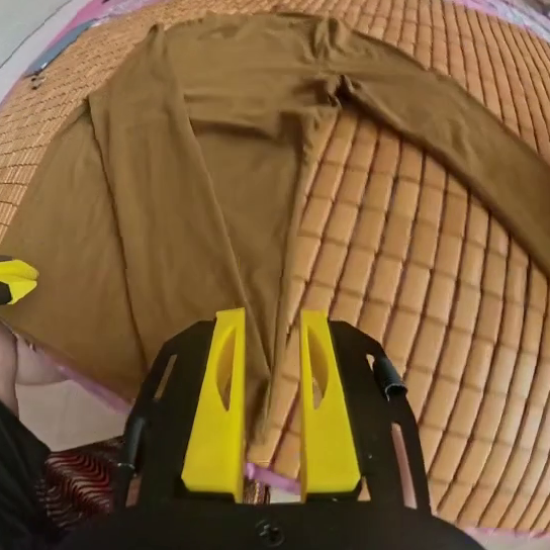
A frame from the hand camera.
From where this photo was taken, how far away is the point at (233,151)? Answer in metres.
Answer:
It's about 0.281 meters away.
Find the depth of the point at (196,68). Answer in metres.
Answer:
The depth is 0.359 meters.
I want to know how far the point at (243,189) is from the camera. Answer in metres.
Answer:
The camera is 0.262 meters from the point at (243,189).
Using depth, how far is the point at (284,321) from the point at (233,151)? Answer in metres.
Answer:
It's about 0.183 meters.
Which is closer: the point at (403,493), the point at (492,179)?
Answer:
the point at (403,493)
